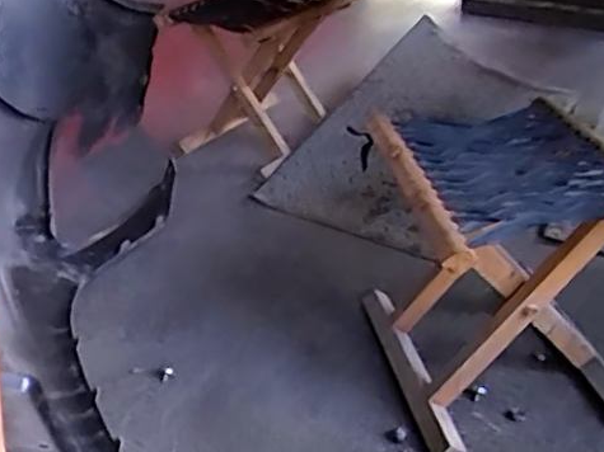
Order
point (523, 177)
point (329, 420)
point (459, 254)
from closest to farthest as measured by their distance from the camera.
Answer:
1. point (459, 254)
2. point (523, 177)
3. point (329, 420)

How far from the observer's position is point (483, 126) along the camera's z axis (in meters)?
0.93

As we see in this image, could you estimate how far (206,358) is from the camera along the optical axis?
1068mm

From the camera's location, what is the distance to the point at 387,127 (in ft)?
3.09

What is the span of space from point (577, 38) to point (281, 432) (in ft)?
5.82

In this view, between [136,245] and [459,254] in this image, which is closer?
[459,254]

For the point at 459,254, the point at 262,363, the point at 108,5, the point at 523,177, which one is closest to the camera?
the point at 459,254

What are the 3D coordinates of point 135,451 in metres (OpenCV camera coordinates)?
(-0.209, 0.283, 0.904)

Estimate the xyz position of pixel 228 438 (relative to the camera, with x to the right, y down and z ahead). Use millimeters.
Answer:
(-94, 272, 926)

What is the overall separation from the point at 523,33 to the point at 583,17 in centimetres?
21.4

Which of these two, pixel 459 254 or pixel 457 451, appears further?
pixel 457 451

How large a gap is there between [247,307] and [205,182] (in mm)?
396

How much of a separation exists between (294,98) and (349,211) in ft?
1.44

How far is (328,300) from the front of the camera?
1.17 meters

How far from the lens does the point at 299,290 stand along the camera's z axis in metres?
1.20

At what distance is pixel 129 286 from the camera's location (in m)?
1.23

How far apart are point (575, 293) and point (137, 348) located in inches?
27.40

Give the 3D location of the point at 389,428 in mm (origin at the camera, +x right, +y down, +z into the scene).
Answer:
(110, 254, 916)

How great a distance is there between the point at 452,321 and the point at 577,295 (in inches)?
9.28

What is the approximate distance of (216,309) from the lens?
118.5 centimetres

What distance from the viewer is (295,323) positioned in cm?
114.4

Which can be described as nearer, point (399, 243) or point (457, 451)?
point (457, 451)

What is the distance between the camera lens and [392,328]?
1.04 m
